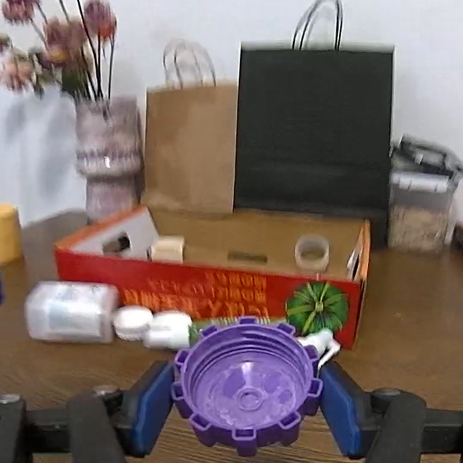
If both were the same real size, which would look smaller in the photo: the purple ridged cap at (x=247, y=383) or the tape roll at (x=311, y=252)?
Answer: the tape roll
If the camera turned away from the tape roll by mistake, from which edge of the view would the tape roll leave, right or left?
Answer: right
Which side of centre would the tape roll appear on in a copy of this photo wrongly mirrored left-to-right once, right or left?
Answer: left
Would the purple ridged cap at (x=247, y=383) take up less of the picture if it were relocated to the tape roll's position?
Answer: yes
